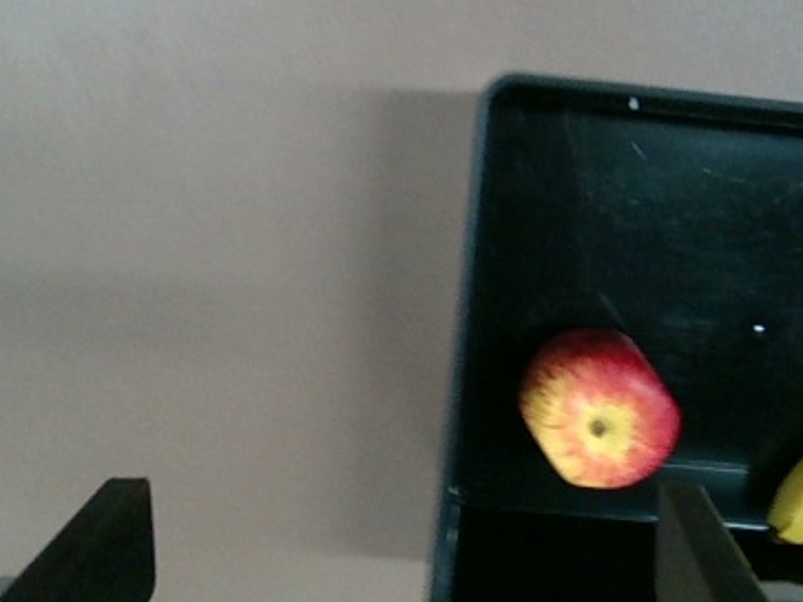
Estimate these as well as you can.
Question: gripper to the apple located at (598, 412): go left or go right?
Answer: right

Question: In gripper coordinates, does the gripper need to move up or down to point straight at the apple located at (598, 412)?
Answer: down

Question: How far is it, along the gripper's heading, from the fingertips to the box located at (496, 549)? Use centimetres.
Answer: 25.3 centimetres

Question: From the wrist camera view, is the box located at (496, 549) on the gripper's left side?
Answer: no

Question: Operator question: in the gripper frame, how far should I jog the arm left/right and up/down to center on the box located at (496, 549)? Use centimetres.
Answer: right: 2.9 centimetres, down: 13.3 centimetres

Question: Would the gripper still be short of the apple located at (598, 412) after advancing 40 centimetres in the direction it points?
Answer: no

